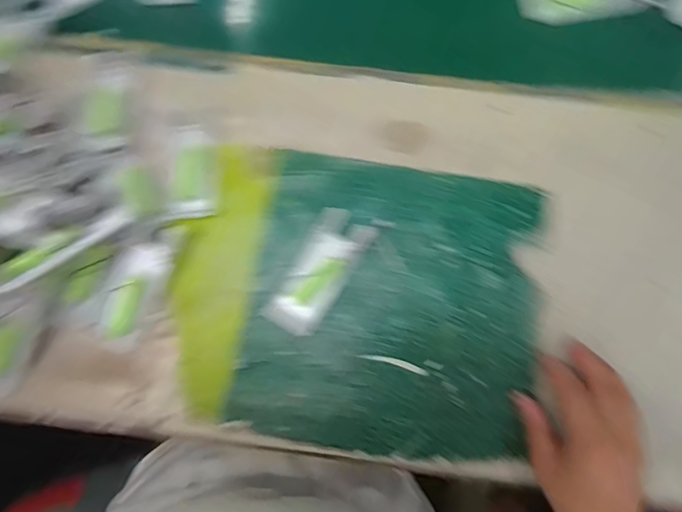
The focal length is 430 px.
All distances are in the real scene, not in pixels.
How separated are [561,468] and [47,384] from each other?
16.29 inches

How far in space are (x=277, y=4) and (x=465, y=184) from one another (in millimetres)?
875

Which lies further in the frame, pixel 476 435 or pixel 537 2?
pixel 537 2

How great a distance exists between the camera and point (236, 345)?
37.9 centimetres

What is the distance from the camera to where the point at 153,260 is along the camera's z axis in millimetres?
385

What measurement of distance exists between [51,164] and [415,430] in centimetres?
37.2

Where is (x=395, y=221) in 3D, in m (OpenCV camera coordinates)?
(0.050, -0.032, 0.382)

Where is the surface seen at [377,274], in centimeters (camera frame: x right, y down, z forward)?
(3.2, 1.6, 37.5)

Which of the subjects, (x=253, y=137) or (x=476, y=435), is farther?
(x=253, y=137)

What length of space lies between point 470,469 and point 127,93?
45.1 cm

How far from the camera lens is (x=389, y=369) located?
365mm

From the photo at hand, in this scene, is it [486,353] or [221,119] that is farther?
[221,119]

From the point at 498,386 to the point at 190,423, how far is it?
9.97 inches

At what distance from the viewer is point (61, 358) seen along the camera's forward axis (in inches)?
15.34

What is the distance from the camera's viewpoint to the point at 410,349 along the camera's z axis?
36.6 cm

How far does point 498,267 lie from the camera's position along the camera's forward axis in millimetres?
368

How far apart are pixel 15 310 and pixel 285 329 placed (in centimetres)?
20.9

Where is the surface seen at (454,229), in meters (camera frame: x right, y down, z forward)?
(0.102, -0.024, 0.377)

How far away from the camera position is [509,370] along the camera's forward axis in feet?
1.161

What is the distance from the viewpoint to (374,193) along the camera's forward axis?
386 millimetres

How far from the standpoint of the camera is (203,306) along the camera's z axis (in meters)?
0.386
